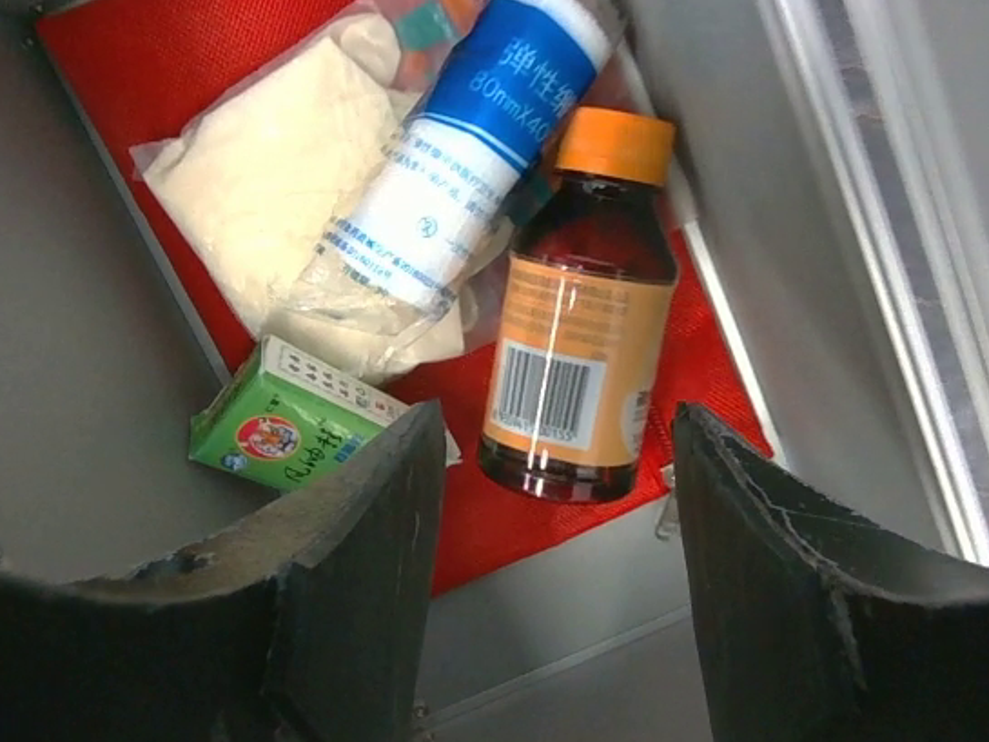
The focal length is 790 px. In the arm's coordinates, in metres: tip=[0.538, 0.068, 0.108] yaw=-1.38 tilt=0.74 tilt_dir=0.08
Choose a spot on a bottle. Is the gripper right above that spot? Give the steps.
Bottle: at (594, 263)
Going straight down, the gripper lands at: (540, 368)
Error right in the image ≈ 0.012 m
Error up in the image ≈ 0.026 m
Image right, in the arm's axes = (cos(yaw), sin(yaw)) = (cos(-1.38), sin(-1.38)) = (0.190, -0.982)
Image up, in the arm's axes = (-sin(yaw), cos(yaw)) = (0.982, 0.190)
Move = error right · image right + error up · image up = 0.012 · (0.190, -0.982) + 0.026 · (0.982, 0.190) = (0.028, -0.007) m
Target = tip + move = (0.538, 0.068) + (0.028, -0.007) = (0.566, 0.061) m
Length of the move = √(0.028² + (-0.007)²) = 0.029 m
Lined up (within 0.02 m)? 0.029 ≥ 0.02, so no
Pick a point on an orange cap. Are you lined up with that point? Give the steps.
Orange cap: at (616, 146)
Going straight down, the gripper lands at: (540, 368)
Error right in the image ≈ 0.019 m
Error up in the image ≈ 0.054 m
Image right, in the arm's axes = (cos(yaw), sin(yaw)) = (cos(-1.38), sin(-1.38)) = (0.190, -0.982)
Image up, in the arm's axes = (-sin(yaw), cos(yaw)) = (0.982, 0.190)
Move = error right · image right + error up · image up = 0.019 · (0.190, -0.982) + 0.054 · (0.982, 0.190) = (0.057, -0.008) m
Target = tip + move = (0.538, 0.068) + (0.057, -0.008) = (0.595, 0.060) m
Length of the move = √(0.057² + (-0.008)²) = 0.058 m
Lined up (within 0.02 m)? 0.058 ≥ 0.02, so no
